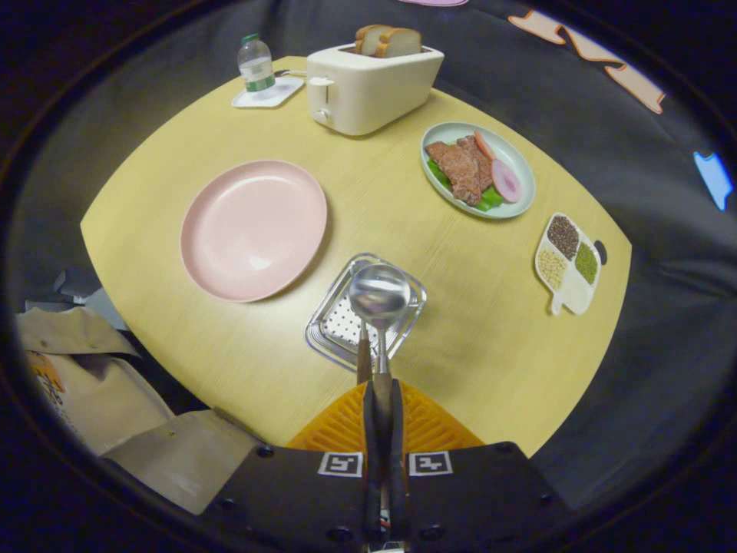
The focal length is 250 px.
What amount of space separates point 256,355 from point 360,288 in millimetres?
225

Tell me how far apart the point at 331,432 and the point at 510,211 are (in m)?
0.39

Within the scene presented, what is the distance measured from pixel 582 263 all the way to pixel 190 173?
722mm

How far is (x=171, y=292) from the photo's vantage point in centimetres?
30.6

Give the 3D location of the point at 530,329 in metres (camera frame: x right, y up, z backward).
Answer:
(0.251, -0.093, -0.323)

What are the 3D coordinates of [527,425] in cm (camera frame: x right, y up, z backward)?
(27.3, -29.6, -29.6)

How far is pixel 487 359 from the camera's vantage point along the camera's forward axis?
12.36 inches

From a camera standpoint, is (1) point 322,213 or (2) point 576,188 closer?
(1) point 322,213

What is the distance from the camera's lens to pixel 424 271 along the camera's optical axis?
0.33 meters

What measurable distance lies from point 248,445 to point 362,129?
0.56 m

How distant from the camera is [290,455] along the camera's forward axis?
6.0cm

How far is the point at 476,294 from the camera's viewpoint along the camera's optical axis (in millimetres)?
328

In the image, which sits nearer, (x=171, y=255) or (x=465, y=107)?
(x=171, y=255)

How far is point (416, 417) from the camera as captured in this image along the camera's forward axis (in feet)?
0.31

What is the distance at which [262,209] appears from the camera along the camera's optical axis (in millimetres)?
323

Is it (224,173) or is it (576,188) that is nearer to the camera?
(224,173)

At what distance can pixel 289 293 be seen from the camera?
0.32 meters

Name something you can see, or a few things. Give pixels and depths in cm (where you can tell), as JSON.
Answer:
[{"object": "toaster", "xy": [370, 89]}, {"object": "bottle", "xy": [257, 68]}, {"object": "brown handle", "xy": [363, 360]}, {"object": "pink plate", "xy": [253, 228], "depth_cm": 32.0}, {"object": "holder", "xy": [342, 322], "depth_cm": 29.4}, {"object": "food plate", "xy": [477, 171], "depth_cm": 30.8}]
